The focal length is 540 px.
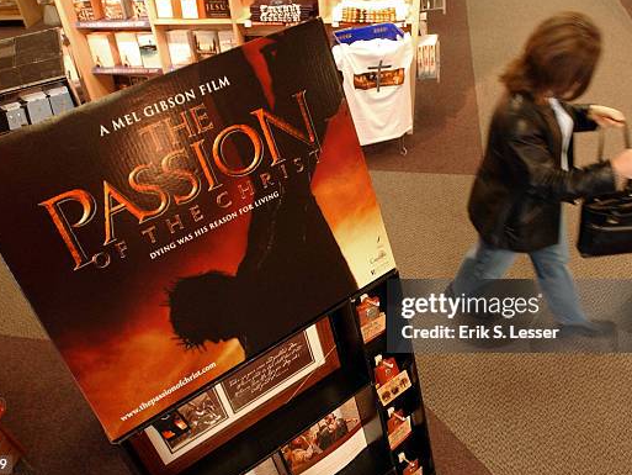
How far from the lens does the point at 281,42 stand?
1012 millimetres

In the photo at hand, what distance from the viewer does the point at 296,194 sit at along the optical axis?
1083mm

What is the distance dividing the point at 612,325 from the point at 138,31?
4.03 m

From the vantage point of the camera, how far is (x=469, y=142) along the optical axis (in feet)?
13.8

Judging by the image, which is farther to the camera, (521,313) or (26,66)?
(26,66)

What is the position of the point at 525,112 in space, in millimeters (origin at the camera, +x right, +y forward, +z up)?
(682, 1753, 405)

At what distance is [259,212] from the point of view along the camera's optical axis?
105cm

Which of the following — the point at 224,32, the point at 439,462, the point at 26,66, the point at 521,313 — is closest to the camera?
the point at 439,462

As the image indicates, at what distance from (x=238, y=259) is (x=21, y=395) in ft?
7.33

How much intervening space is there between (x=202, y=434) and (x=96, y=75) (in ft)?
13.9

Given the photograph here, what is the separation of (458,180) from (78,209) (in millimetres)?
3284

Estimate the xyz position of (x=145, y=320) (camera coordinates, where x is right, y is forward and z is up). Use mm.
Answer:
(-302, 962, -146)

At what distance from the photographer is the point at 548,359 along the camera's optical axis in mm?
2570

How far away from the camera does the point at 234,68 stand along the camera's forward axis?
0.97 metres

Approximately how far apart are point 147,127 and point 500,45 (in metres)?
5.58

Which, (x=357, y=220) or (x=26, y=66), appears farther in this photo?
(x=26, y=66)

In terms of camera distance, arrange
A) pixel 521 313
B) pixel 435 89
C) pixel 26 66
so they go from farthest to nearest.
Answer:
pixel 435 89 → pixel 26 66 → pixel 521 313

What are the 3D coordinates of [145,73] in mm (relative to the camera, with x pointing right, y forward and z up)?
(-1421, 4514, 1370)

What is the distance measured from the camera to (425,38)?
4094 mm

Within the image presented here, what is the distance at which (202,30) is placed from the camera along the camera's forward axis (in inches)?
171

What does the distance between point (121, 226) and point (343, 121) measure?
48cm

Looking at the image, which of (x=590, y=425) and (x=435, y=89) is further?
(x=435, y=89)

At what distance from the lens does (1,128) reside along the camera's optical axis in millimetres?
3554
